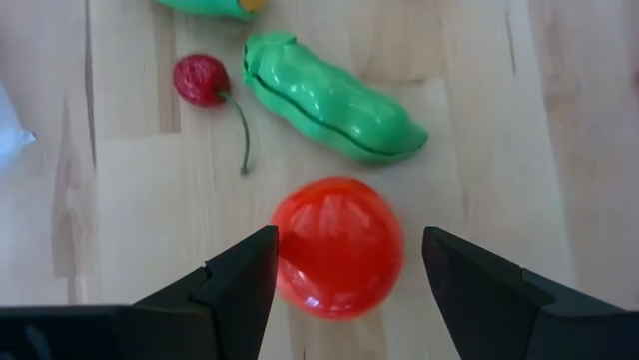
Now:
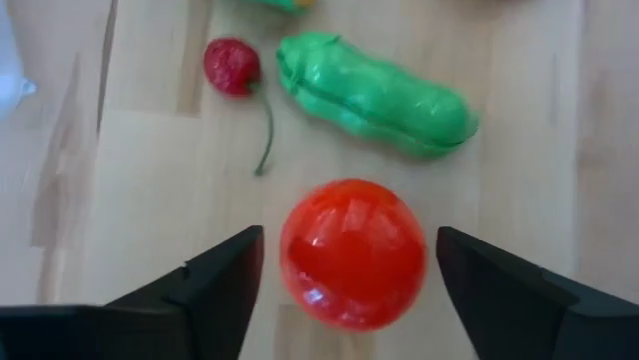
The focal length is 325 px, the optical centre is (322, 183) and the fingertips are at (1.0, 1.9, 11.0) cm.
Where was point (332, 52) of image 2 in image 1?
[285, 52]
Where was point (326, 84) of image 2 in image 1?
[284, 85]
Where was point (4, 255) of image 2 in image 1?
[34, 290]
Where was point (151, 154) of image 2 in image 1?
[144, 175]
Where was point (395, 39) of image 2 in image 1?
[348, 36]
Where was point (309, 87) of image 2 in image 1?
[268, 86]
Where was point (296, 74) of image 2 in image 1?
[250, 68]
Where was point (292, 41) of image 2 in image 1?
[252, 39]
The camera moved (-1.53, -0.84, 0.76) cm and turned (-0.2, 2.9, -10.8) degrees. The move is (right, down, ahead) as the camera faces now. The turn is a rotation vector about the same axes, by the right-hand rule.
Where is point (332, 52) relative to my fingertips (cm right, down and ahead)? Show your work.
In image 1: (285, 52)
Lens distortion: small
Corrected for the turn = (285, 52) rotated by (0.2, -2.9, 10.8) degrees = (294, 44)
Shift in x = 294 − 332 = -38 px
Pixels from centre = 294 − 322 = -28 px
Depth = (focal length × move right − pixels from centre × move ahead) / shift = (325 × (-1.53) − (-28) × 0.76) / (-38) = (-497.25 − (-21.28)) / (-38) = -475.97 / (-38) = 12.5 cm
Right of the camera = (x − centre x) × depth / focal length = (332 − 322) × 12.5 / 325 = 0.4 cm
Down from the camera = (y − centre y) × depth / focal length = (52 − 183) × 12.5 / 325 = -5.0 cm
From the fingertips = (right, down, depth) − fingertips = (0.4, -5.0, 12.5) − (1.0, 1.9, 11.0) = (-0.6, -6.9, 1.5) cm
Would the fingertips close on that exact spot? no
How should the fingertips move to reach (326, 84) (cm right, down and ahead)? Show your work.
In image 1: (284, 85)
Lens distortion: small
Corrected for the turn = (284, 85) rotated by (0.2, -2.9, 10.8) degrees = (287, 76)
Shift in x = 287 − 326 = -39 px
Pixels from centre = 287 − 322 = -35 px
Depth = (focal length × move right − pixels from centre × move ahead) / shift = (325 × (-1.53) − (-35) × 0.76) / (-39) = (-497.25 − (-26.6)) / (-39) = -470.65 / (-39) = 12.1 cm
Right of the camera = (x − centre x) × depth / focal length = (326 − 322) × 12.1 / 325 = 0.1 cm
Down from the camera = (y − centre y) × depth / focal length = (84 − 183) × 12.1 / 325 = -3.7 cm
From the fingertips = (right, down, depth) − fingertips = (0.1, -3.7, 12.1) − (1.0, 1.9, 11.0) = (-0.9, -5.6, 1.1) cm
Would the fingertips close on that exact spot? no
